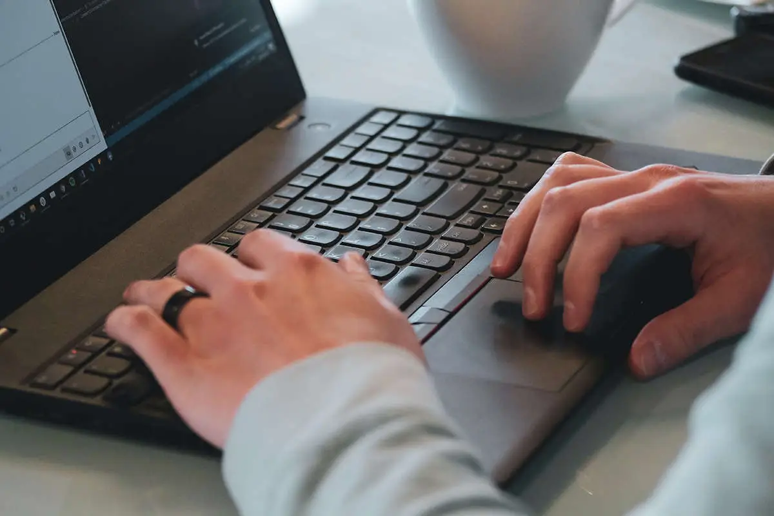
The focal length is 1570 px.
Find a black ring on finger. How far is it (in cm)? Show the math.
Location: (178, 305)
Opposite edges: (164, 321), (193, 288)
Apparent size = sqrt((193 - 164)**2 + (321 - 288)**2) = 44 px
Physical size ~ 1.6 cm
Distance from the camera = focal length * physical size / apparent size = 1570 * 1.6 / 44 = 57.1 cm
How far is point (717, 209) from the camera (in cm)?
59.8
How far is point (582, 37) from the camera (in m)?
0.763
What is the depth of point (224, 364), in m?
0.532
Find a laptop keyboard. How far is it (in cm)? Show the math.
Location: (365, 214)
Opposite edges: (36, 388), (593, 140)
Apparent size = sqrt((593 - 36)**2 + (388 - 140)**2) = 610 px
Physical size ~ 26.1 cm
Distance from the camera = focal length * physical size / apparent size = 1570 * 26.1 / 610 = 67.2 cm
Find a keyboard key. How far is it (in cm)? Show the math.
Location: (471, 129)
Opposite edges: (435, 125), (504, 134)
Apparent size = sqrt((504 - 435)**2 + (134 - 125)**2) = 70 px
Physical size ~ 3.3 cm
Distance from the camera = focal length * physical size / apparent size = 1570 * 3.3 / 70 = 74.0 cm
